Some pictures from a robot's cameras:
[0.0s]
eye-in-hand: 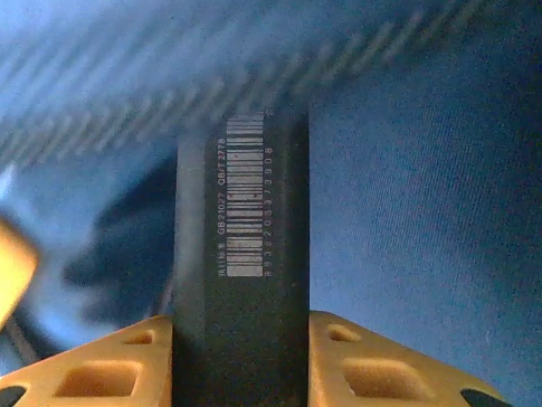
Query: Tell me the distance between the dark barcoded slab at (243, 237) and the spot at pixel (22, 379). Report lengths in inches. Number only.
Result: 1.6
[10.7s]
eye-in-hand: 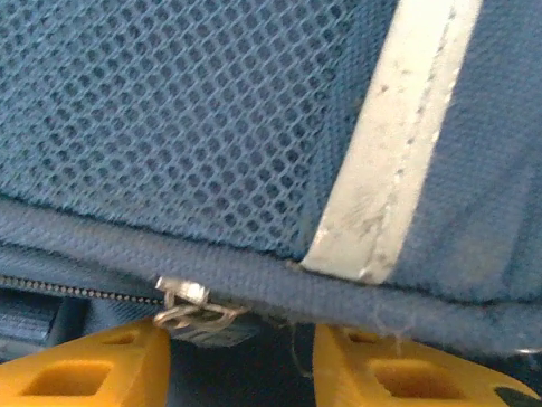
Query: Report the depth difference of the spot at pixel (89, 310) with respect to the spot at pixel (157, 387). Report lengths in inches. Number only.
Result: 1.1
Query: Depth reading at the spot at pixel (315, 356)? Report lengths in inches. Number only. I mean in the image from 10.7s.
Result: 3.7
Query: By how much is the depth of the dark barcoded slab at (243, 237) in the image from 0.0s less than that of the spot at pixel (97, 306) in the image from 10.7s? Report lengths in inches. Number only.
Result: 1.2
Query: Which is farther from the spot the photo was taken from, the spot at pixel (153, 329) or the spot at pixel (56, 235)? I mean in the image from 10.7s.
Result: spot at pixel (153, 329)
